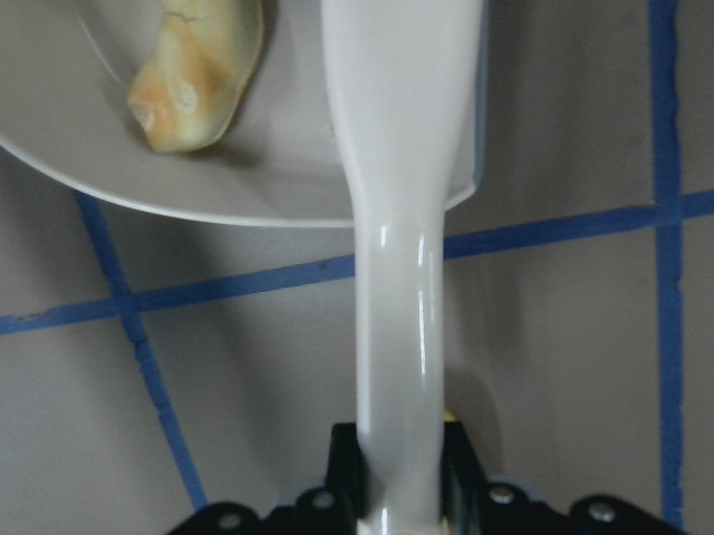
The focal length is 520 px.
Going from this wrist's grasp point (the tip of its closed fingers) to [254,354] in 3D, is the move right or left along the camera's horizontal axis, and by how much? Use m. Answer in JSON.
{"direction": "left", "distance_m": 0.062}

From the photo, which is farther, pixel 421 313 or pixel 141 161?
pixel 141 161

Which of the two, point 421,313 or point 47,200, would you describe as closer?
point 421,313

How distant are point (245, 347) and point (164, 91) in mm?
117

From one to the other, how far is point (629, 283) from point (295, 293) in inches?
5.54

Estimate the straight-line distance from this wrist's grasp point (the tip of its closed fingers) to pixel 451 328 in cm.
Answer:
8.0

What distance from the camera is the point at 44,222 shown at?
0.236 metres

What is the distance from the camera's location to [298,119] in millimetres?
206

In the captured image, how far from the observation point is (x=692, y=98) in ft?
0.606

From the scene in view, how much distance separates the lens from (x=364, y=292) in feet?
0.470

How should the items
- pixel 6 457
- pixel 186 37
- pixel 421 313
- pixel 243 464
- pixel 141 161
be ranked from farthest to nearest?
pixel 6 457, pixel 243 464, pixel 141 161, pixel 186 37, pixel 421 313

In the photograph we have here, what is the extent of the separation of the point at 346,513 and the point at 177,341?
0.165 metres

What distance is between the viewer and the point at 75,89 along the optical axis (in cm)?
20.2

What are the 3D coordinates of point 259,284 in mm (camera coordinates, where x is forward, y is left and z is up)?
(232, 47, -9)

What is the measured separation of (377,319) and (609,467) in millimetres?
171

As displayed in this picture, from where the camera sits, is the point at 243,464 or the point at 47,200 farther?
the point at 243,464

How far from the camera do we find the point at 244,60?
18.9 centimetres

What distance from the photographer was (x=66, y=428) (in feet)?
0.912

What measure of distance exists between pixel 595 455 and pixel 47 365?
27.5 centimetres

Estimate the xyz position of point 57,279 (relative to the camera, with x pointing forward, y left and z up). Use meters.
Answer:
(0.245, 0.146, -0.007)

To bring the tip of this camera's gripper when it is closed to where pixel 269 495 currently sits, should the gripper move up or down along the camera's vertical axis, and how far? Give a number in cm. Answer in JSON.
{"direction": "down", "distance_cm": 6.3}

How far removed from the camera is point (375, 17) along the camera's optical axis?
5.27 inches

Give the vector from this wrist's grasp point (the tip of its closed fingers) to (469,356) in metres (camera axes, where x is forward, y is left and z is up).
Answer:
(0.071, -0.036, 0.019)

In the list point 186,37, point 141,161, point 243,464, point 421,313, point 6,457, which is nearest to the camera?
point 421,313

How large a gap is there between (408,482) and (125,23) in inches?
7.52

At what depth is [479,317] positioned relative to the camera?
0.224 meters

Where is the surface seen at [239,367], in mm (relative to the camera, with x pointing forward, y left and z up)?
(248, 60, -50)
